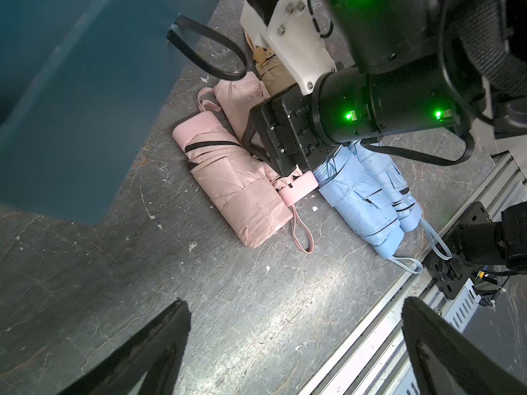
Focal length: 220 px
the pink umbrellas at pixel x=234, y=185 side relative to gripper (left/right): left
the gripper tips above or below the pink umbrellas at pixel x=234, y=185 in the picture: below
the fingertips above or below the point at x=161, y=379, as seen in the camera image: above
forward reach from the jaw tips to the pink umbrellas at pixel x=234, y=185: 15.5 centimetres
